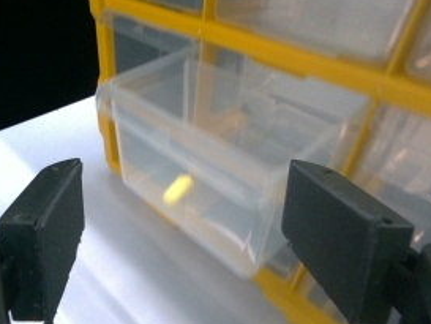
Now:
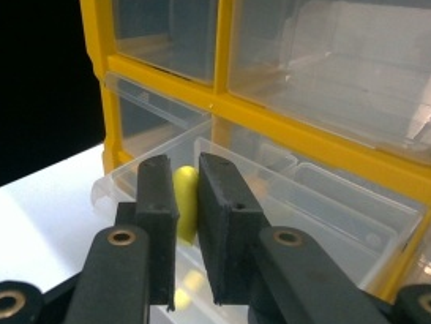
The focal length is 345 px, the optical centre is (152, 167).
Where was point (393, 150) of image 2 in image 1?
[349, 57]
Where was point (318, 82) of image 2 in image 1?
[292, 4]
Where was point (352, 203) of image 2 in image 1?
[316, 108]
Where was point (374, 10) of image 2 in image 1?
out of view
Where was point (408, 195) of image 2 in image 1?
[358, 91]
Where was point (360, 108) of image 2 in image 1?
[325, 23]
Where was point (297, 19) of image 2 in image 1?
out of view
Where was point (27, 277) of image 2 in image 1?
hidden
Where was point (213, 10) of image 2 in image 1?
out of view
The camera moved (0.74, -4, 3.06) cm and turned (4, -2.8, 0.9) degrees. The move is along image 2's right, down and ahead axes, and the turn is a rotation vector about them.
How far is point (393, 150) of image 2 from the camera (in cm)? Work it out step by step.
Same point in image 1: (349, 57)
Lens distortion: small
Without the rotation = (349, 57) rotated by (-4, 2.8, -0.9) degrees = (366, 77)
Disparity in y = 77 - 150 = -73 px
Pixels from centre = 77 - 167 = -90 px
Depth = (focal length × move down - pixels from centre × move ahead) / disparity = (345 × (-4) - (-90) × 3.06) / (-73) = (-1380 - (-275.4)) / (-73) = -1104.6 / (-73) = 15.1 cm
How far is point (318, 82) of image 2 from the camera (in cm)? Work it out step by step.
Same point in image 1: (292, 4)
Lens distortion: small
Without the rotation = (292, 4) rotated by (-4, 2.8, -0.9) degrees = (305, 27)
Disparity in y = 27 - 82 = -55 px
Pixels from centre = 27 - 167 = -140 px
Depth = (focal length × move down - pixels from centre × move ahead) / disparity = (345 × (-4) - (-140) × 3.06) / (-55) = (-1380 - (-428.4)) / (-55) = -951.6 / (-55) = 17.3 cm
